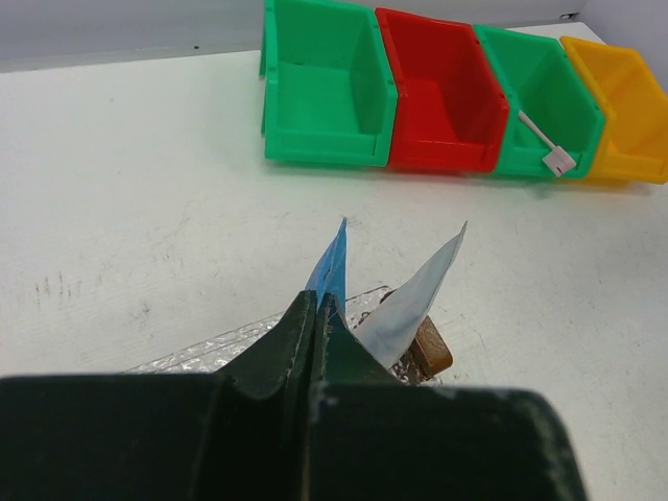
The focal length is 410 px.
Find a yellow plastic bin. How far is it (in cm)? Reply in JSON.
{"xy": [616, 93], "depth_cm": 54.7}
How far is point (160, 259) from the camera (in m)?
0.333
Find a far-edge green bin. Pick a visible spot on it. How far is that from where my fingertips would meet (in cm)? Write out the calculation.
Where the fingertips would meet: at (318, 302), depth: about 14.9 cm
Far-edge green bin: at (330, 93), depth: about 47.4 cm
Ahead = object depth - fingertip depth = 47.4 - 14.9 = 32.5 cm
Right of the fingertips: about 0.3 cm
Down from the fingertips: about -20.4 cm
Distance = sqrt(ahead^2 + right^2 + down^2) = sqrt(32.5^2 + 0.3^2 + (-20.4)^2) = 38.4 cm
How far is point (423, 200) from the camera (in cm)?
42.8
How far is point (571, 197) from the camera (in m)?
0.483
